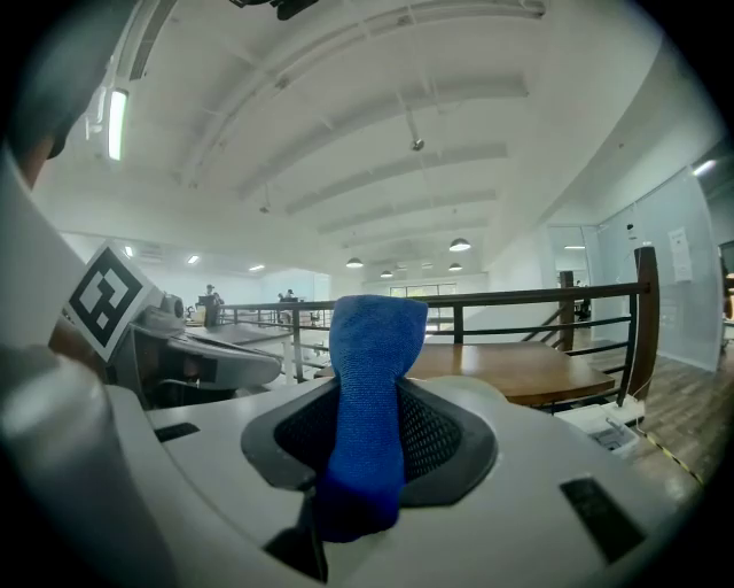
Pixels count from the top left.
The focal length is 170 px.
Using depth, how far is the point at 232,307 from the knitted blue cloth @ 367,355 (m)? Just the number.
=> 2.858
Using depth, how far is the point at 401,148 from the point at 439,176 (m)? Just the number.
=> 1.052
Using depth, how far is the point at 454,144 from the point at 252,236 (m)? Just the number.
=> 5.009
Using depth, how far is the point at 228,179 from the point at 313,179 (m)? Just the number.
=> 1.754
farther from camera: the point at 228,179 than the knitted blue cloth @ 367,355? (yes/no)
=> Yes
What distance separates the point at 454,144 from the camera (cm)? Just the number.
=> 227.4
